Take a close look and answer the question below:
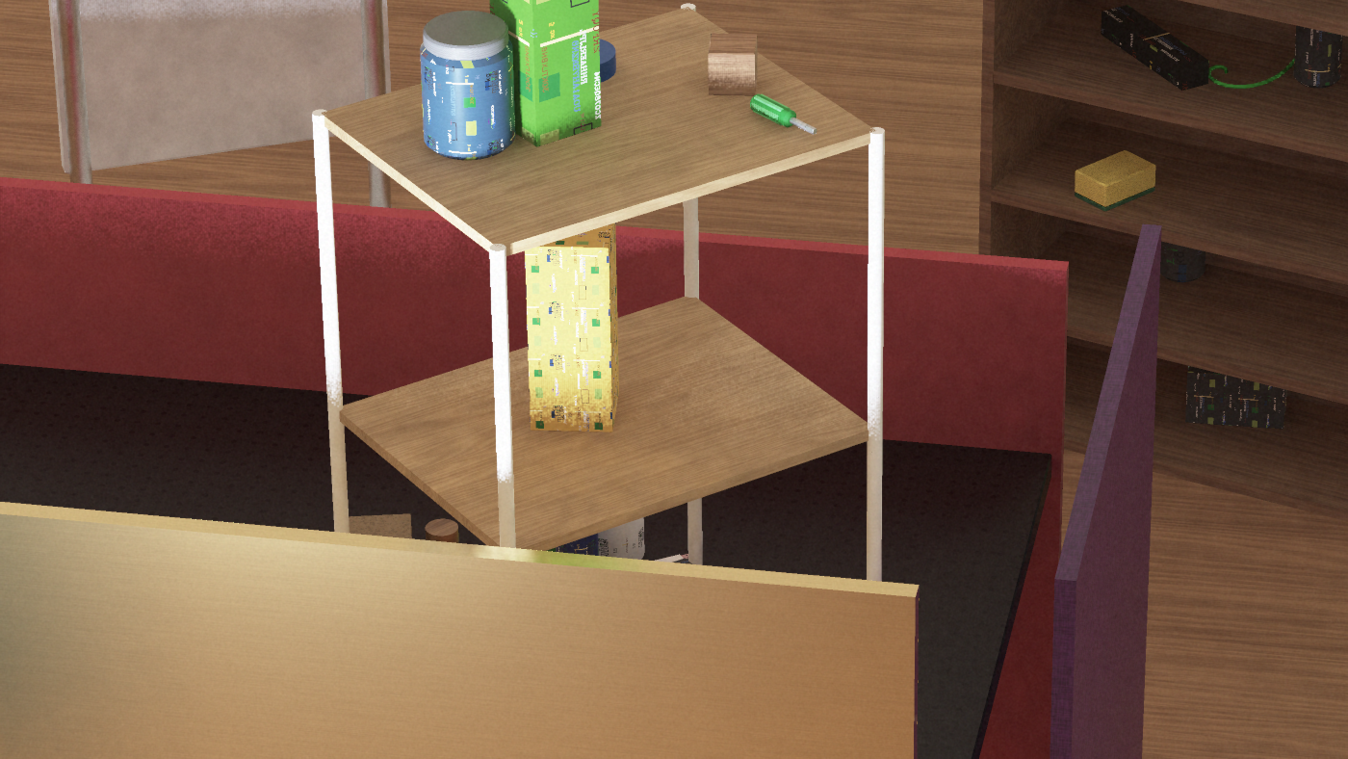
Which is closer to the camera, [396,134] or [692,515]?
[396,134]

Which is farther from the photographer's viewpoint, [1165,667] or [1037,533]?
[1165,667]

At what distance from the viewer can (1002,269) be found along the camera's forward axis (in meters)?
5.38

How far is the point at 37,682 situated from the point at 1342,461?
108.82 inches

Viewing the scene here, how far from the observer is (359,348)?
18.306ft

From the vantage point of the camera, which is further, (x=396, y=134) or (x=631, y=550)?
(x=631, y=550)

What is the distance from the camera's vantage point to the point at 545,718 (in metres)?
4.49

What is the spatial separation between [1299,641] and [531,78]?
2182 mm

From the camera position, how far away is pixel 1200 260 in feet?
22.90

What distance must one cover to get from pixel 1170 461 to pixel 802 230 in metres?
0.85

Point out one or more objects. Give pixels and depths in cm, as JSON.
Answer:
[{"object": "box", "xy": [573, 332], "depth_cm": 483.2}, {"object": "screwdriver", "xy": [778, 113], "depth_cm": 473.2}]

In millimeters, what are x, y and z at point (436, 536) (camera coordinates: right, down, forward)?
(-238, 158, 5210)

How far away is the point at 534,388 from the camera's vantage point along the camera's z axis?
4865 mm

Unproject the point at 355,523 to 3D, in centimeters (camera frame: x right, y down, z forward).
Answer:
(-31.9, 14.4, 520.6)

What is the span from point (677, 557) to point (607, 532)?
8.2 cm

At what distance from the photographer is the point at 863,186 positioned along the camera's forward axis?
7.67 meters

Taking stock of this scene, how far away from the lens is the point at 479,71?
4.64m

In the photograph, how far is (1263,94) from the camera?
6702 millimetres
